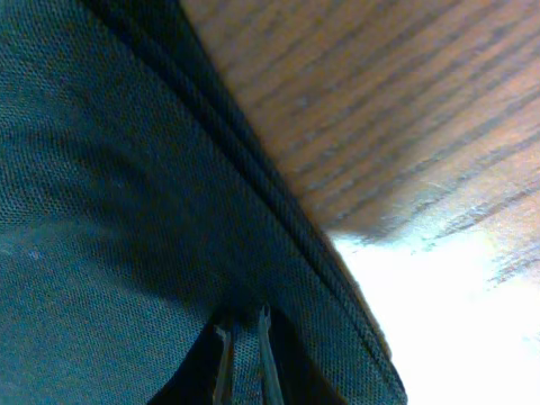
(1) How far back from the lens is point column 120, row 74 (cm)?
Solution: I'd say 7.5 cm.
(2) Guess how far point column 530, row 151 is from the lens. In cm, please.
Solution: Somewhere near 7.7 cm.
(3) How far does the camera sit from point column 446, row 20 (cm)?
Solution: I'd say 6.9 cm.
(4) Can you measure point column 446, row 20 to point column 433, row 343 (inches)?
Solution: approx 3.0 in
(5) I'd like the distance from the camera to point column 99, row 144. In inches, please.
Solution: I'd say 3.2 in.
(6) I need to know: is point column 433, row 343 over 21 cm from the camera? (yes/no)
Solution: no
